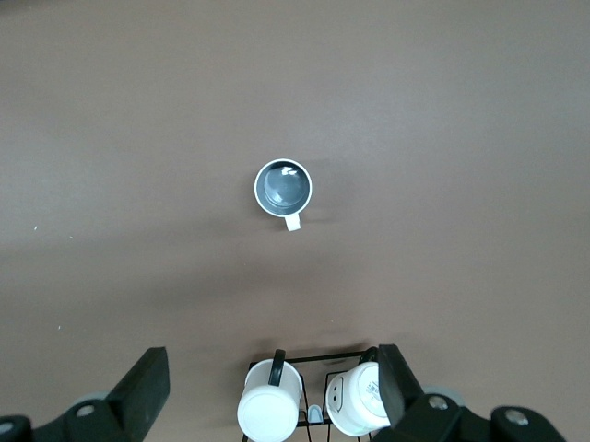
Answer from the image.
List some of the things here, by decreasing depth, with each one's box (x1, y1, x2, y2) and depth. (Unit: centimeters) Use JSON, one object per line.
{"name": "black wire rack", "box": [242, 351, 372, 442], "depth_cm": 65.5}
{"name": "white mug", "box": [254, 158, 313, 231], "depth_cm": 59.5}
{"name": "white mug", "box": [237, 350, 302, 442], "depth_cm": 50.5}
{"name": "white mug", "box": [325, 362, 390, 437], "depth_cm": 50.2}

